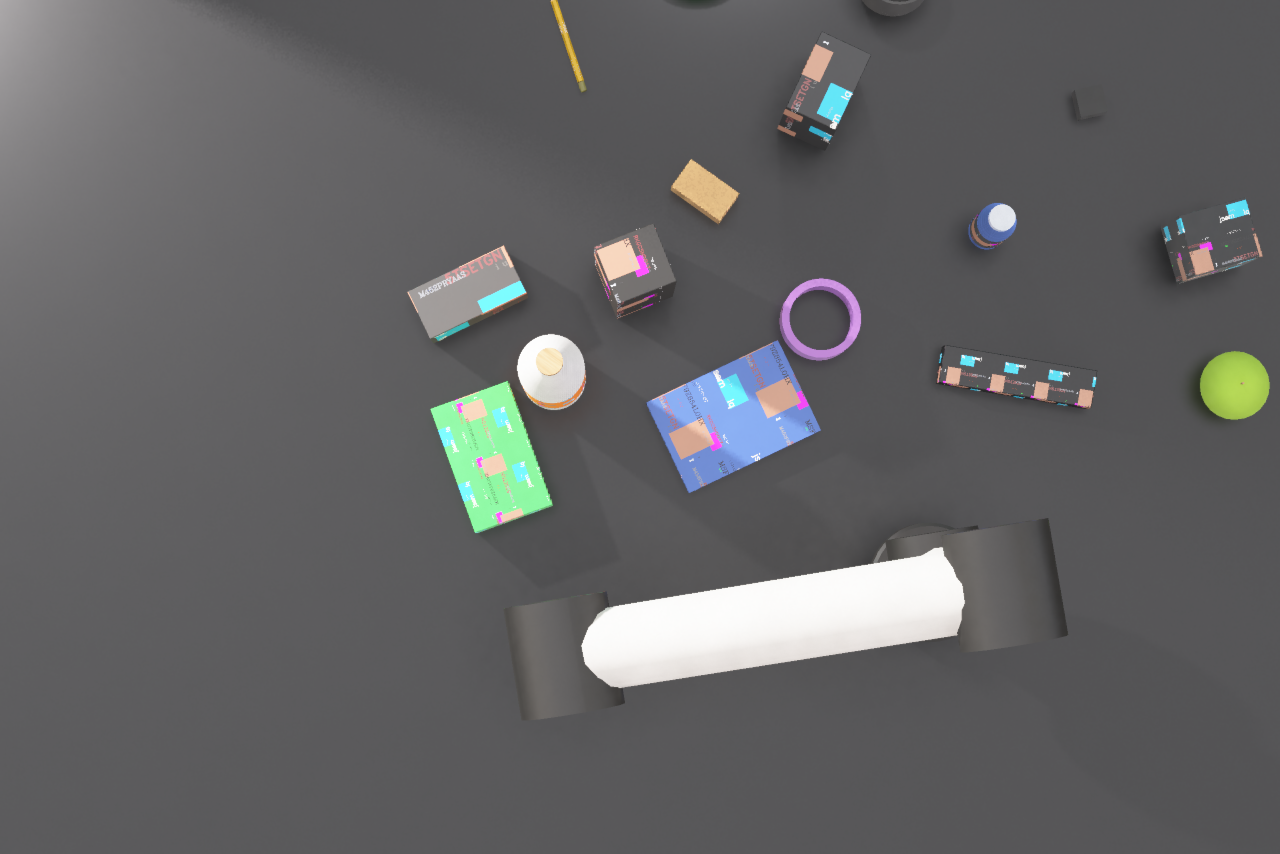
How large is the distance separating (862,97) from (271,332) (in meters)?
0.762

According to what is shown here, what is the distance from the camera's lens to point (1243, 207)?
11.257ft

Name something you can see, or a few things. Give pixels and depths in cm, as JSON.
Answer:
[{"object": "bottle", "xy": [552, 372], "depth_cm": 322.6}, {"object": "box", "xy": [1211, 240], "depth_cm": 342.9}]

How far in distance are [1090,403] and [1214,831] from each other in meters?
0.531

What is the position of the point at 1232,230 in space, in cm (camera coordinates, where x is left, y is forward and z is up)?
(-68.8, 343.0, 22.8)

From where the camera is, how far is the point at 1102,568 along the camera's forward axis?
3525 mm

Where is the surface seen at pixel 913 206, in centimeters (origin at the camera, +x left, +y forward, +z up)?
(-32.8, 354.2, 26.4)

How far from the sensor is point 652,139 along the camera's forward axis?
3542 mm

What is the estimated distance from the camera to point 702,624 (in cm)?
295.7

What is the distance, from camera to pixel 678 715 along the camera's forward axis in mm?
3511

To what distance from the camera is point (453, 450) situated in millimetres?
3460

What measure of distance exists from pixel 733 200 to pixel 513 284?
0.281 metres

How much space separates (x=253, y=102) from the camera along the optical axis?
3.538m

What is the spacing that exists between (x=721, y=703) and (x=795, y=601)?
23.69 inches

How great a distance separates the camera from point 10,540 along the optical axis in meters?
3.511
